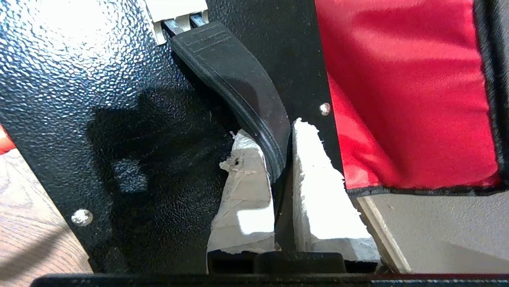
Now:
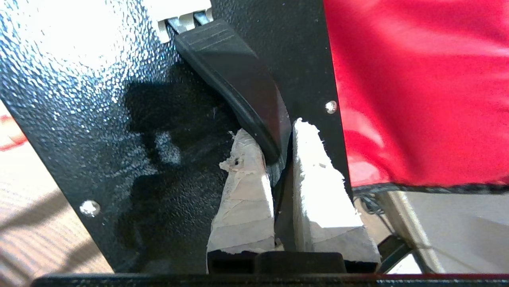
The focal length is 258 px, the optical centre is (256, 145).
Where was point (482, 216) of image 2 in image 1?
[455, 244]
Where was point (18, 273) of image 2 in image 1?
out of view
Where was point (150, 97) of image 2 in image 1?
moved
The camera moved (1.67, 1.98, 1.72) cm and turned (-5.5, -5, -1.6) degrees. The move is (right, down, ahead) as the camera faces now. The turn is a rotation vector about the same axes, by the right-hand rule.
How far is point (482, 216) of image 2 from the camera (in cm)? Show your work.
In image 1: (455, 244)
Lens distortion: small
With the camera's turn undone = (455, 244) rotated by (5.5, 5, 1.6) degrees = (483, 229)
Shift in y = 229 - 216 = 13 px
Pixels from centre = 229 - 145 = 84 px
Depth = (focal length * move down - pixels from centre * move ahead) / shift = (258 * 1.98 - 84 * 1.72) / 13 = (510.84 - 144.48) / 13 = 366.36 / 13 = 28.2 cm
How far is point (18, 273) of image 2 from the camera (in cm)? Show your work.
In image 1: out of view, so can't triangulate
Depth ≈ 38.0 cm
